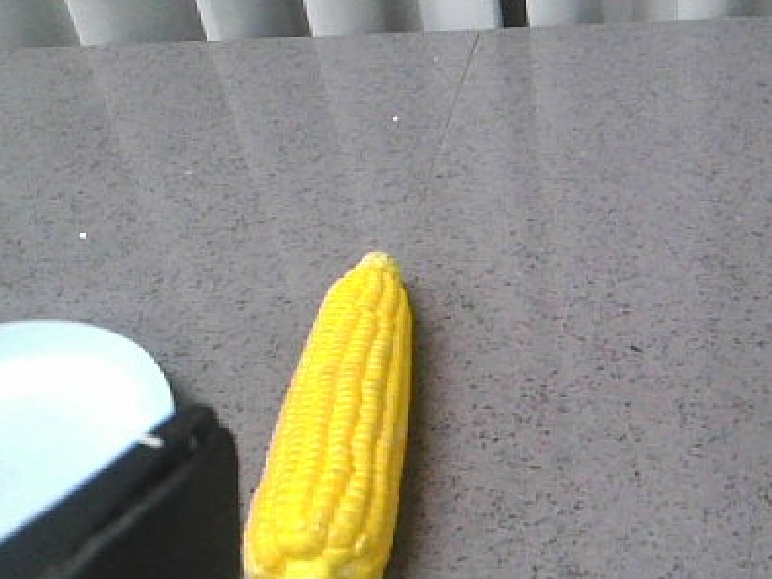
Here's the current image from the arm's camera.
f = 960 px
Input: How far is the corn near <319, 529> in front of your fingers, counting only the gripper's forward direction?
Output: approximately 15.7 centimeters
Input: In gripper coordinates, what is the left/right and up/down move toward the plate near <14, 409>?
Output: 23.0 centimeters to the left, 16.7 centimeters down
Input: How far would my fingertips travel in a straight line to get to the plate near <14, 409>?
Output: approximately 39.4 centimeters
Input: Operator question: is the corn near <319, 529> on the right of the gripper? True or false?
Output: false
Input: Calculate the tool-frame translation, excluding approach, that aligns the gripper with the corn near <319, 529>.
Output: 6.9 centimeters to the left, 13.7 centimeters down
